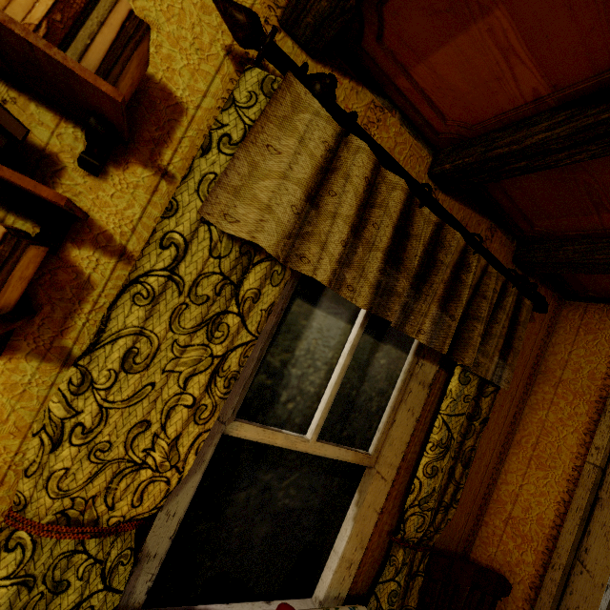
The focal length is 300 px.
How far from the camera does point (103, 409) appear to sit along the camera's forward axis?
79 cm

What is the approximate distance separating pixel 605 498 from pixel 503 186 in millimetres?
1769

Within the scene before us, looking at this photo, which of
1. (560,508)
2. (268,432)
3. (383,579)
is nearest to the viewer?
(268,432)

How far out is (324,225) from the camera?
3.18 ft

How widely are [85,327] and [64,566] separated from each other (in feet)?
2.14

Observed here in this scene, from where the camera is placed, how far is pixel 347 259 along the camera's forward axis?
103 centimetres

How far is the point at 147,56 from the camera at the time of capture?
769 mm

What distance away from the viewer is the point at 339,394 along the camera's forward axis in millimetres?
1438

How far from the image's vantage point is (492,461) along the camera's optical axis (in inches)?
79.7

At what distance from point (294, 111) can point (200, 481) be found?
4.36 feet

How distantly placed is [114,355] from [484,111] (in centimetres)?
150

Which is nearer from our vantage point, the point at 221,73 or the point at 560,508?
the point at 221,73

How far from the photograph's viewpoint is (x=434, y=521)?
5.14 ft

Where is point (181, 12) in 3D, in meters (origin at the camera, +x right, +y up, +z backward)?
(-0.37, 0.87, -0.91)

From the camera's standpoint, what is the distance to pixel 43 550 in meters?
0.80

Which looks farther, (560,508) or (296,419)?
(560,508)

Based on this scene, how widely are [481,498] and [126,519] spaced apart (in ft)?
7.02

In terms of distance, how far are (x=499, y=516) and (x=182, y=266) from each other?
249 cm

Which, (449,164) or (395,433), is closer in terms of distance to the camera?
(449,164)

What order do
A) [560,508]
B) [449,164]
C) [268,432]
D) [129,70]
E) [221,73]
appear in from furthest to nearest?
1. [560,508]
2. [449,164]
3. [268,432]
4. [221,73]
5. [129,70]

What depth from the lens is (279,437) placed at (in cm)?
127

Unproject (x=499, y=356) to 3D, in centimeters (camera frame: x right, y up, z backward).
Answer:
(97, -26, -152)

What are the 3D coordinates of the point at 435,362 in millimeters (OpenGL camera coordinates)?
(681, -302, -1597)
